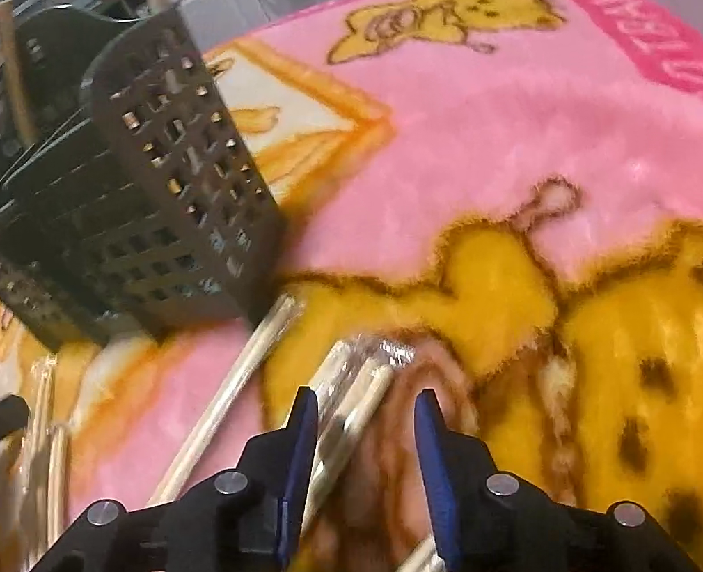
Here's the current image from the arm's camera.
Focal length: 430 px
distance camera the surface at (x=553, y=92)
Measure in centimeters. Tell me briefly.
Maybe 20.0 cm.
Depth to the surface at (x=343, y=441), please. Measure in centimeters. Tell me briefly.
13.2 cm.
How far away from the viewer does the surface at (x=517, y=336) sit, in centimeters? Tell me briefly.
13.3 cm or so.
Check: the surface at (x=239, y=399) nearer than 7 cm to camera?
No
